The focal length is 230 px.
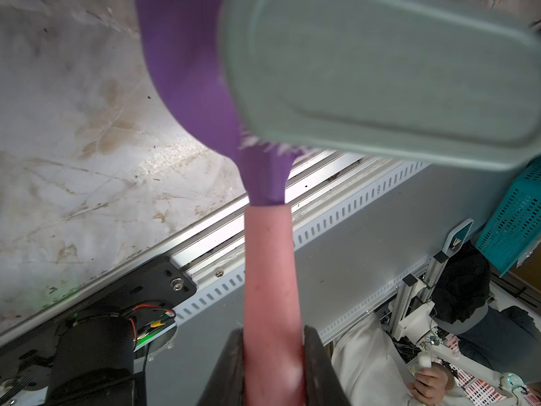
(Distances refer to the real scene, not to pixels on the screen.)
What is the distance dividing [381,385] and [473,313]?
71.2 centimetres

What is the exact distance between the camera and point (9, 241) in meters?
0.175

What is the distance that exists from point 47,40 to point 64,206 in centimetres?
10.5

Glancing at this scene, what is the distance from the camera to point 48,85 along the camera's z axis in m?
0.143

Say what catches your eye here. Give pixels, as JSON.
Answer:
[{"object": "trowel", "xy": [269, 281]}]

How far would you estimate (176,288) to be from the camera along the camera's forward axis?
0.839 ft

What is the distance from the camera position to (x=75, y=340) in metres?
0.220

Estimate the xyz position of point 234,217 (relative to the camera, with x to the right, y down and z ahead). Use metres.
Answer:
(-0.040, 0.016, 0.257)

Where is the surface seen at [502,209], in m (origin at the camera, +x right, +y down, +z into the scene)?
(0.659, 0.018, 0.634)

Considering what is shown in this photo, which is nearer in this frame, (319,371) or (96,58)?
(319,371)

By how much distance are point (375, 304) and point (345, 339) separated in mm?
280

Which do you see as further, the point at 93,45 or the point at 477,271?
the point at 477,271

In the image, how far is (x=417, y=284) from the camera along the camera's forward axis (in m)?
0.628

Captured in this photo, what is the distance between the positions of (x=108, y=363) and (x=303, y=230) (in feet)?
0.831

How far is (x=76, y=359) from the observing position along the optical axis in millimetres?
212

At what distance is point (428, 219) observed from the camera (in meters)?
0.492

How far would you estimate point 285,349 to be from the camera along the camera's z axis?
72mm

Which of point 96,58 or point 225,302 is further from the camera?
point 225,302
